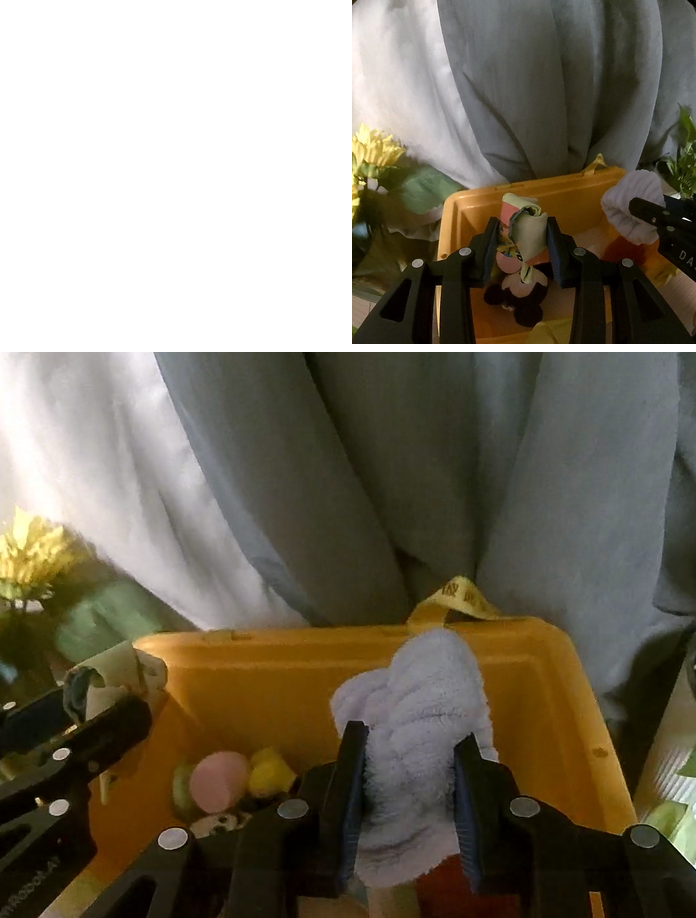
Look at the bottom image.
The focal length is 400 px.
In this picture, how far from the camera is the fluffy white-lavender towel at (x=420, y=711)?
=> Roughly 9.7 cm from the viewpoint.
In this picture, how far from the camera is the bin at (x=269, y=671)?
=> Roughly 24.9 cm from the viewpoint.
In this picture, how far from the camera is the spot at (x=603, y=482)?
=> Roughly 14.3 cm from the viewpoint.
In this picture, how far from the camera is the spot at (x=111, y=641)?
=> Roughly 26.4 cm from the viewpoint.
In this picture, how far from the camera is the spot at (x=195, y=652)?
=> Roughly 25.7 cm from the viewpoint.
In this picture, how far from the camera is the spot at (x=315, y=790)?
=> Roughly 8.6 cm from the viewpoint.
